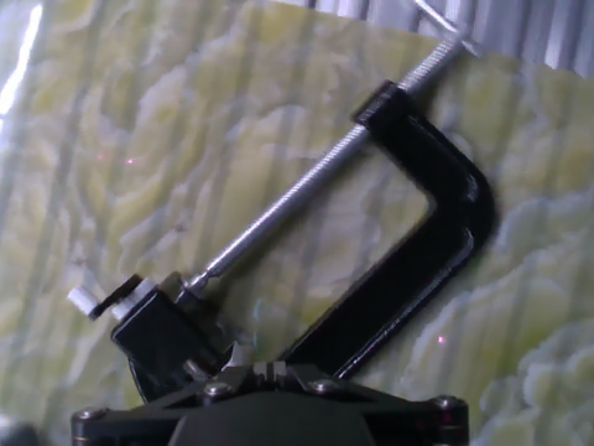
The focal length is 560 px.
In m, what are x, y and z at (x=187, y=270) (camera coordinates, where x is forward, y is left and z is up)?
(0.419, 0.083, -0.036)

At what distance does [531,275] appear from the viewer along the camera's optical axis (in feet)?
1.357

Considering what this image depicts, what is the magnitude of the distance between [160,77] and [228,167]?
0.276 ft

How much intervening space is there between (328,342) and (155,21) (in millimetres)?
269

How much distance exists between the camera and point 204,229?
418 mm

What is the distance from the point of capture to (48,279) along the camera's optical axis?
420 mm

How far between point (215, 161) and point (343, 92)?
0.353ft

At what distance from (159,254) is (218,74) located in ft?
0.464

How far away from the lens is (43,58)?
414mm

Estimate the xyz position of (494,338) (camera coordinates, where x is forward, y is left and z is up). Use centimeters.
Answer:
(41.6, -14.4, -8.5)

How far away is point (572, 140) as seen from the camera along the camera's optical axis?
41.1 centimetres

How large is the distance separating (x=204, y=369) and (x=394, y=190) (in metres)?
0.189

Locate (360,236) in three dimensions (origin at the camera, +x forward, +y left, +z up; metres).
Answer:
(0.415, -0.047, -0.010)

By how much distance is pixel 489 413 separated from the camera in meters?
0.418

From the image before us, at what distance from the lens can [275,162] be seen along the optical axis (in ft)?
1.362

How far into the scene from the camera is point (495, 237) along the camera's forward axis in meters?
0.411

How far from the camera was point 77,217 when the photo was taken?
418mm

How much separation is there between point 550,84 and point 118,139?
0.319 meters
